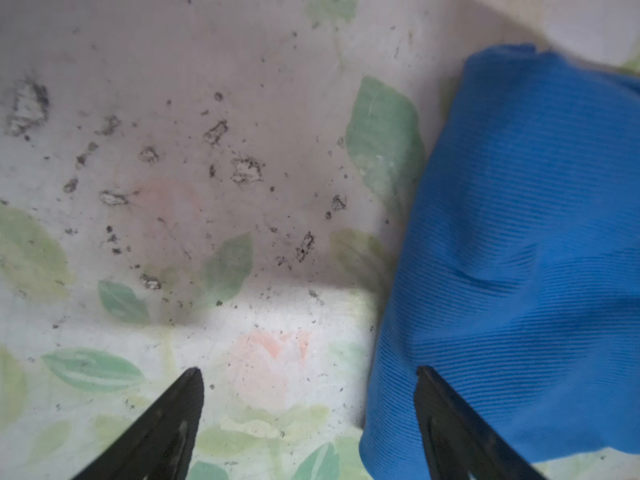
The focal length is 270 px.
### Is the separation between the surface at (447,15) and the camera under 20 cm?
Yes.

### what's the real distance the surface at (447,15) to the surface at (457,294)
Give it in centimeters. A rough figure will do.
About 9 cm.

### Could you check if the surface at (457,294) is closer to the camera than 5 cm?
No.

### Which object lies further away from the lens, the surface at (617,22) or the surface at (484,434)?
The surface at (617,22).

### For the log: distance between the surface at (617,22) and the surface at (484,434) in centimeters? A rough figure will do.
About 15 cm.

